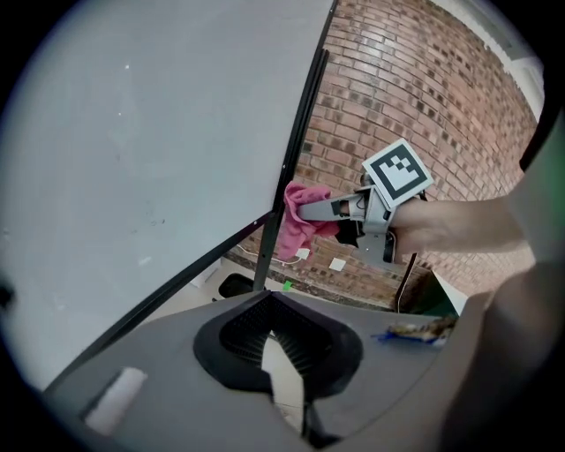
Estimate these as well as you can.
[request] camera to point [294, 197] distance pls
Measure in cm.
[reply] ~23.0 cm.
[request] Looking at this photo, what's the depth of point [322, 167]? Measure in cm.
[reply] ~54.8 cm.
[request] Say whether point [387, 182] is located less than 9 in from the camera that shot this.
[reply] Yes.
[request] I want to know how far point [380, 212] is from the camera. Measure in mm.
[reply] ~150 mm.
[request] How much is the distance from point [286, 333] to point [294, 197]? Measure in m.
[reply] ~0.196 m.
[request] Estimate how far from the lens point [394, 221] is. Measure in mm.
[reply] ~145 mm.
